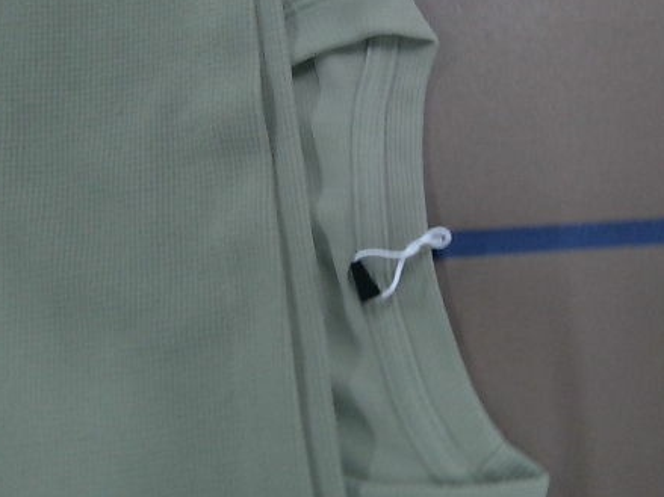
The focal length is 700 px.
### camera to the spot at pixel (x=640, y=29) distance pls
approx. 9.7 inches

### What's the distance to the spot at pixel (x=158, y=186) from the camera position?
approx. 10.0 inches

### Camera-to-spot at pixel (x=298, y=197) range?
approx. 9.8 inches

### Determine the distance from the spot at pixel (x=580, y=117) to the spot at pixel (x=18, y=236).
approx. 8.0 inches

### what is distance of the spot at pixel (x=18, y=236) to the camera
approx. 10.1 inches

